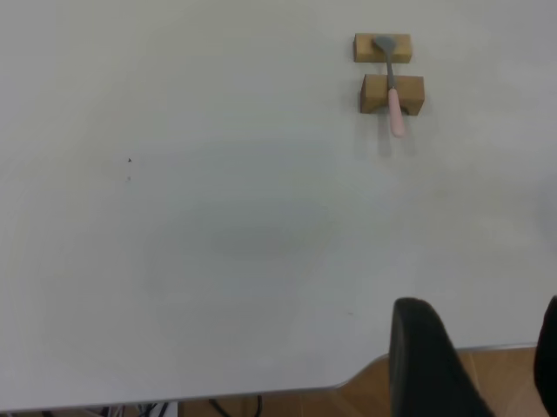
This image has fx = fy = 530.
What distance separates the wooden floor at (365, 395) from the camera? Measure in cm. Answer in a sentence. I'd estimate 133.3 cm.
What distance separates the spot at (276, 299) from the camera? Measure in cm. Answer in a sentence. I'd estimate 47.1 cm.
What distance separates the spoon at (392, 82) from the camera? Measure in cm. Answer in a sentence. I'd estimate 53.8 cm.
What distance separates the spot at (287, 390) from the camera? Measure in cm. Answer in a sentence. I'd estimate 44.1 cm.
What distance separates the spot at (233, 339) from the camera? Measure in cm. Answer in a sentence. I'd estimate 45.6 cm.
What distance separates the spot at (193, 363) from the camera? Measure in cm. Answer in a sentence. I'd estimate 44.7 cm.
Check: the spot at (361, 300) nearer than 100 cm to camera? Yes
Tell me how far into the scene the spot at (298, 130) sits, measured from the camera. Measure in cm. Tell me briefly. Around 54.6 cm.
